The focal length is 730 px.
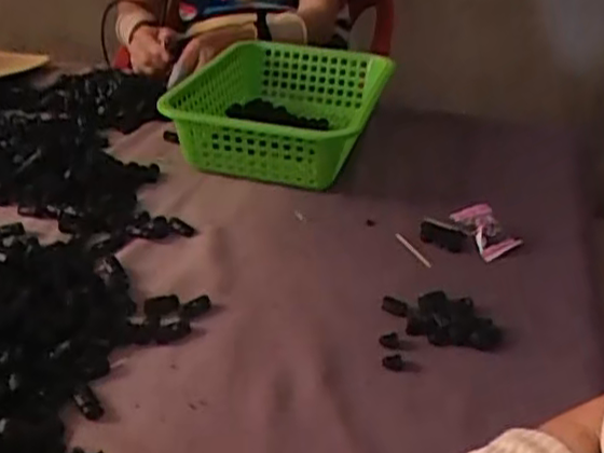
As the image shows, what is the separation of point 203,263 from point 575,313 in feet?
1.037

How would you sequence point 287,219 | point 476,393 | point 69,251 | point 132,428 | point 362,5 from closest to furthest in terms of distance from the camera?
1. point 132,428
2. point 476,393
3. point 69,251
4. point 287,219
5. point 362,5

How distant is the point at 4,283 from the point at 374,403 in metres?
0.286

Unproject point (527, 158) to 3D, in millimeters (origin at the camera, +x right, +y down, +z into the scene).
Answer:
(311, -95, 1012)

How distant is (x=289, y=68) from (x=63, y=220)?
0.439 m

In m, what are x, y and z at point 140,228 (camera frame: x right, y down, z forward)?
(-0.152, 0.002, 0.679)

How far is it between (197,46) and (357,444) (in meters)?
0.609

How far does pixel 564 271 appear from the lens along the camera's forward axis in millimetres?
671

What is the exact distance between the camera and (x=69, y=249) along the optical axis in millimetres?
619

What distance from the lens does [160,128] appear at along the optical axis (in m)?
0.869

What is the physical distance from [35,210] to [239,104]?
1.207 ft

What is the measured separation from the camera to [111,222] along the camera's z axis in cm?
67.7

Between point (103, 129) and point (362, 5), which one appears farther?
point (362, 5)

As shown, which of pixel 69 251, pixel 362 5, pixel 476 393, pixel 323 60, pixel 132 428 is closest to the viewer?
pixel 132 428

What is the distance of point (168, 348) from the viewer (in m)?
0.539

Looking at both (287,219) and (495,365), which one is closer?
(495,365)

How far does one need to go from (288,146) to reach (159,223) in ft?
0.514

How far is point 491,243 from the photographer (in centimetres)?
69.7

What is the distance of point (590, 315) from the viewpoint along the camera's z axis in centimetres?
61.0

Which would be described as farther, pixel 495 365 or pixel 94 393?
pixel 495 365

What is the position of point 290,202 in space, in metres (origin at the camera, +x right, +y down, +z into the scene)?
(-0.012, -0.025, 0.747)

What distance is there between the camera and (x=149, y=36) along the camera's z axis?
3.439 feet

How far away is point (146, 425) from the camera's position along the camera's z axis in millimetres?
472
